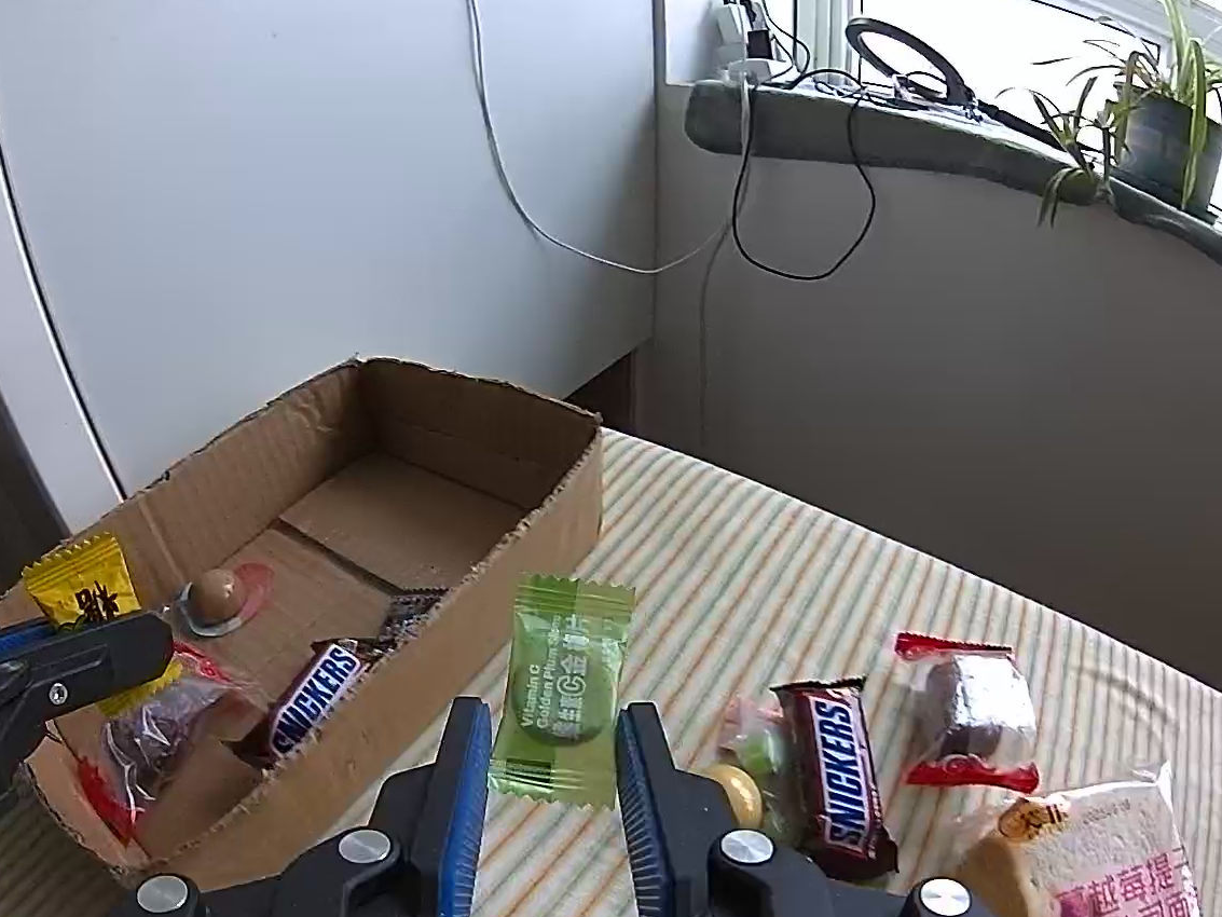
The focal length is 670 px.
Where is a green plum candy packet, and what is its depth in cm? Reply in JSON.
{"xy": [561, 689], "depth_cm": 12.5}
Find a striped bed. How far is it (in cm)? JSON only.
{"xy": [757, 582], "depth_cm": 29.1}
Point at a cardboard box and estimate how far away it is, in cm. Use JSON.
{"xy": [541, 529], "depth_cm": 24.5}
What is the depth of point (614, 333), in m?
0.702
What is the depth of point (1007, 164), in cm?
40.5
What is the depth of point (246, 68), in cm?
26.8
